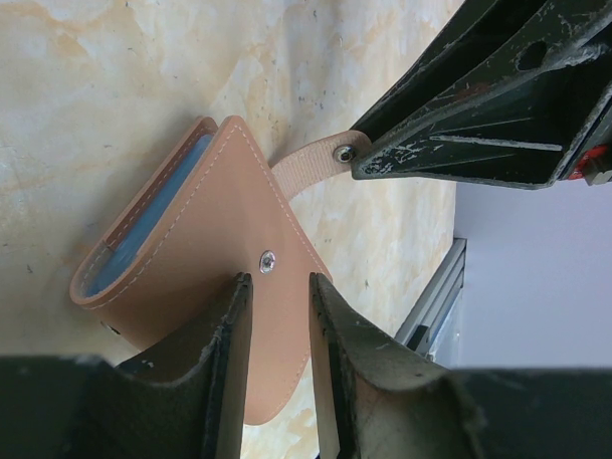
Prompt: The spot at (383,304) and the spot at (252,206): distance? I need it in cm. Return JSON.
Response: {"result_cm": 23}

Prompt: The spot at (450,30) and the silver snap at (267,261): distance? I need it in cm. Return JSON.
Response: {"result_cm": 11}

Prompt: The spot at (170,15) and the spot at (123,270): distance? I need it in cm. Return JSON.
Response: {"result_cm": 8}

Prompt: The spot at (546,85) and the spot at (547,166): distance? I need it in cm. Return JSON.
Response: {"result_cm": 3}

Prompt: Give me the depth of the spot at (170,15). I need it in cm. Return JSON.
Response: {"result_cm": 13}

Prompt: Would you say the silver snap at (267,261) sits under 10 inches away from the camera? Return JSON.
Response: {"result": true}

